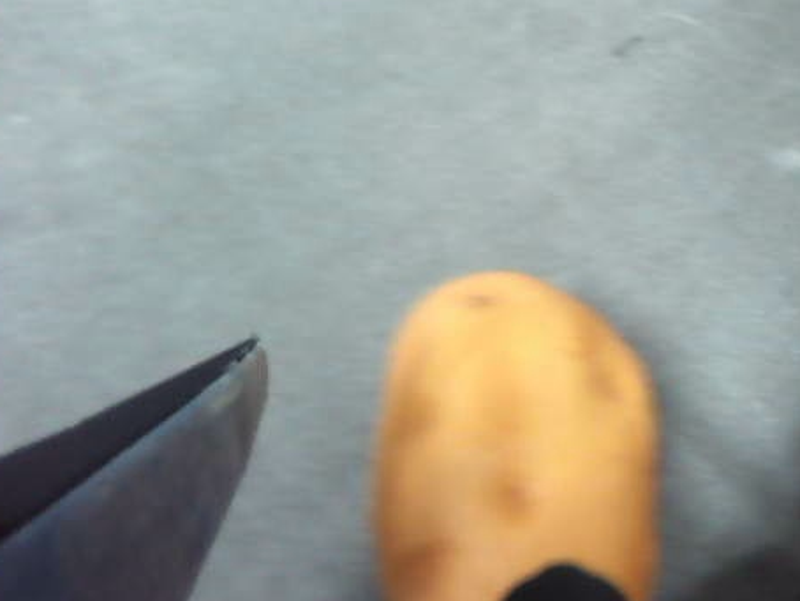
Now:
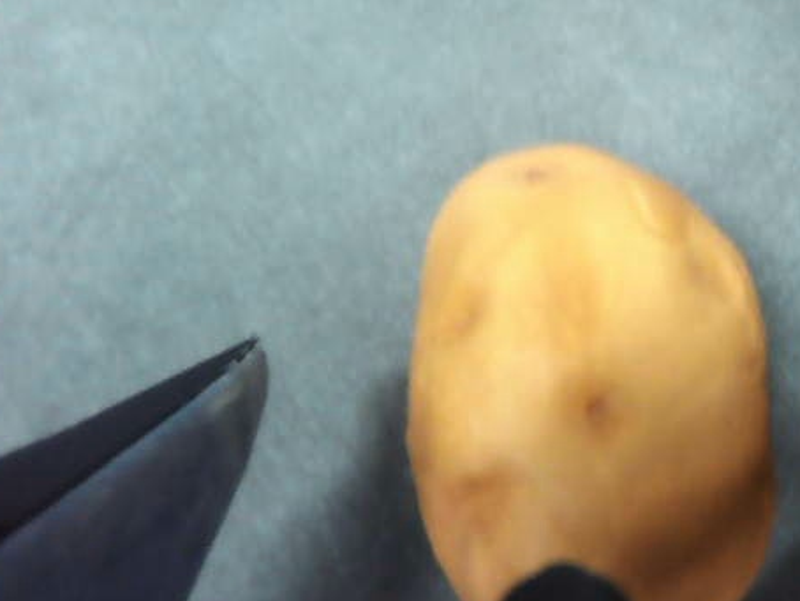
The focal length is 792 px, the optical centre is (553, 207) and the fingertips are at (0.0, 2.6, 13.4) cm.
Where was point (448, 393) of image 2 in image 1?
[408, 480]
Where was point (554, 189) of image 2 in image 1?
[494, 314]
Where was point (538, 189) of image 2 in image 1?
[482, 313]
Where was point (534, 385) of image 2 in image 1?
[472, 477]
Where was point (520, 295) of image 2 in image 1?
[466, 404]
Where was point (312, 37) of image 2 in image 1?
[300, 158]
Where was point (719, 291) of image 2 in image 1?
[622, 397]
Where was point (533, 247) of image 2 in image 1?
[475, 363]
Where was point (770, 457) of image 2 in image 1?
[656, 526]
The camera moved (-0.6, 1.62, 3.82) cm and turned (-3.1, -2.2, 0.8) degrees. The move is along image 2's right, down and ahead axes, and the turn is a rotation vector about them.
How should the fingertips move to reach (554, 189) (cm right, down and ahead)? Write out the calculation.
Match in image 1: (494, 314)
Lens distortion: small
With the camera's turn undone = (494, 314) rotated by (3.1, 2.2, -0.8) degrees = (526, 271)
Shift in y = 271 - 189 = 82 px
Pixels from centre = 271 - 207 = 64 px
Depth = (focal length × move down - pixels from centre × move ahead) / shift = (792 × 1.62 - 64 × 3.82) / 82 = (1283.04 - 244.48) / 82 = 1038.56 / 82 = 12.7 cm
Right of the camera = (x - centre x) × depth / focal length = (554 - 553) × 12.7 / 792 = 0.0 cm
Down from the camera = (y - centre y) × depth / focal length = (189 - 207) × 12.7 / 792 = -0.3 cm
From the fingertips = (right, down, depth) - fingertips = (0.0, -0.3, 12.7) - (0.0, 2.6, 13.4) = (0.0, -2.9, -0.7) cm
Between the fingers? no
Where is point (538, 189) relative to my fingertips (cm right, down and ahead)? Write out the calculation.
Match in image 1: (482, 313)
Lens distortion: small
With the camera's turn undone = (482, 313) rotated by (3.1, 2.2, -0.8) degrees = (514, 270)
Shift in y = 270 - 189 = 81 px
Pixels from centre = 270 - 207 = 63 px
Depth = (focal length × move down - pixels from centre × move ahead) / shift = (792 × 1.62 - 63 × 3.82) / 81 = (1283.04 - 240.66) / 81 = 1042.38 / 81 = 12.9 cm
Right of the camera = (x - centre x) × depth / focal length = (538 - 553) × 12.9 / 792 = -0.2 cm
Down from the camera = (y - centre y) × depth / focal length = (189 - 207) × 12.9 / 792 = -0.3 cm
From the fingertips = (right, down, depth) - fingertips = (-0.2, -0.3, 12.9) - (0.0, 2.6, 13.4) = (-0.2, -2.9, -0.5) cm
Between the fingers? no
